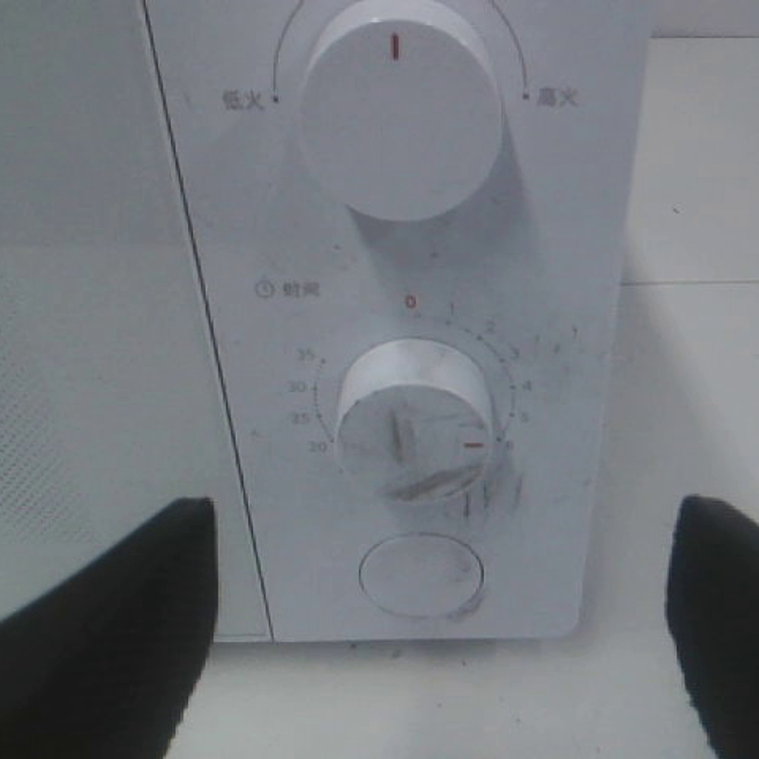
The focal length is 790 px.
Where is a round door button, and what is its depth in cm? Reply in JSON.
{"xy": [416, 574], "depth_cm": 22.7}
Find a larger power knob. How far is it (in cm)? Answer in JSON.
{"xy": [402, 108], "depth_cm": 13.8}
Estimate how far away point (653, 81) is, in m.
0.82
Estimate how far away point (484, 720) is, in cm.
24.2
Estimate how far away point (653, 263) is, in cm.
48.4
